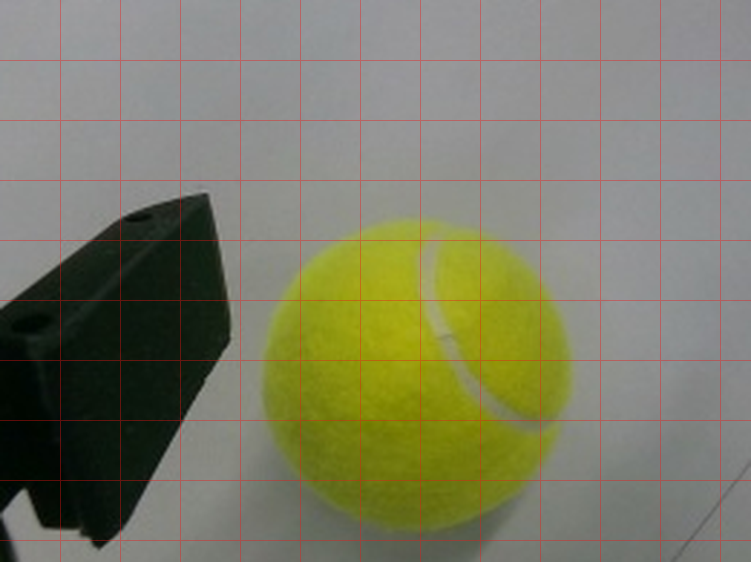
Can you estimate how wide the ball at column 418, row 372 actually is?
That'd be about 5.9 cm.
